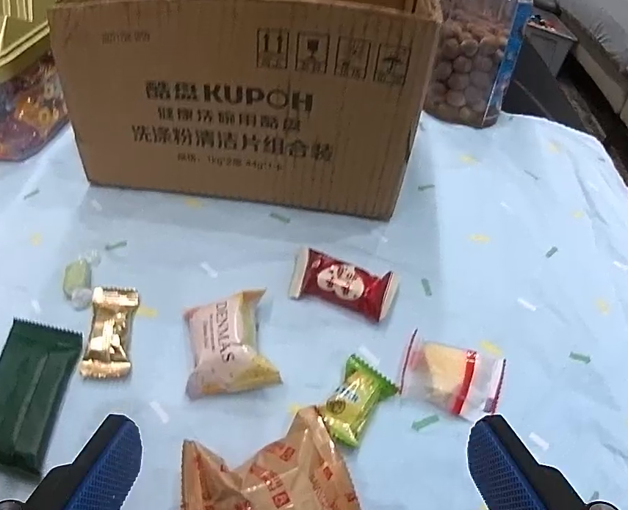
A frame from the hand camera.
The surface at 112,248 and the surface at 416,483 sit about 23.6 cm from each other.
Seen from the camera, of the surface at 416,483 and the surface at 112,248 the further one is the surface at 112,248.
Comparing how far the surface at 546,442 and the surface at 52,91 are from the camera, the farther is the surface at 52,91.
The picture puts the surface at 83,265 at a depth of 26.2 cm.
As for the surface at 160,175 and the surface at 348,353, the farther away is the surface at 160,175.
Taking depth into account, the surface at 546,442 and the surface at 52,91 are 47.3 cm apart.
